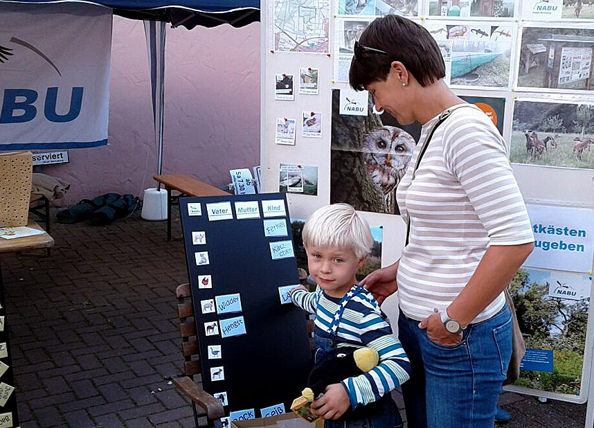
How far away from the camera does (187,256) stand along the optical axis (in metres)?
2.90

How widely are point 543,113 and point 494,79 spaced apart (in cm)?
27

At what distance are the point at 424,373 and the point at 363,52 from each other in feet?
3.12

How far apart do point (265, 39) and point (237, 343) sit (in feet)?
4.92

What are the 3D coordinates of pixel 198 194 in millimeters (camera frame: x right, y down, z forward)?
(-915, -183, 6701)

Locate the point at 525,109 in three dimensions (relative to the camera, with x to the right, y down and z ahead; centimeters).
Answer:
(104, -48, 326)

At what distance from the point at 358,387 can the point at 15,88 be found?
5193mm

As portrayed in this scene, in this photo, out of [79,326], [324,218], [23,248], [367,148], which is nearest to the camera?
[324,218]

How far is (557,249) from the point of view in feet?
10.9

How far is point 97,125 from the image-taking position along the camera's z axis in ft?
23.0

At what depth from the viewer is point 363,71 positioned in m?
1.98

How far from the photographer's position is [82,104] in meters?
6.80

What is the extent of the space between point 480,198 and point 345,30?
1.80 metres

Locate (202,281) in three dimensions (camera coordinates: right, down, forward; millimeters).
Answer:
(-379, 271, 2893)

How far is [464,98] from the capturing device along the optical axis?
11.0 feet

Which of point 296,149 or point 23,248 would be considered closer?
point 296,149

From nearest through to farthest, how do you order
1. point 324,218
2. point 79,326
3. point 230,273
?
point 324,218 → point 230,273 → point 79,326

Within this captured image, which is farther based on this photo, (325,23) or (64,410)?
(64,410)

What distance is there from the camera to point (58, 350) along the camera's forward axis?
4844 mm

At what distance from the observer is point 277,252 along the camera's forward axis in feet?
10.1

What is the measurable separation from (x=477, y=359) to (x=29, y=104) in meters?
5.49

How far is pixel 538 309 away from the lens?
3456mm
